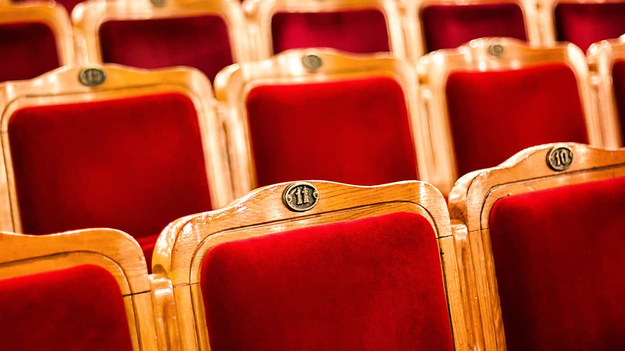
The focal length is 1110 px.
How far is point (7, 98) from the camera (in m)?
2.110
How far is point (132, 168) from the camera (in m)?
2.208
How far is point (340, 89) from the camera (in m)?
2.394
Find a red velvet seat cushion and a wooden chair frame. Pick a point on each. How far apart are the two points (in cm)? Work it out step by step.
Red velvet seat cushion: at (109, 165), depth: about 218.6 cm
Wooden chair frame: at (74, 91), depth: about 219.9 cm
Offset across the image: about 16.2 cm
Depth offset = 219.9 - 218.6 = 1.3 cm
Straight-line distance = sqrt(offset across the image^2 + depth offset^2) = sqrt(16.2^2 + 1.3^2) = 16.3 cm
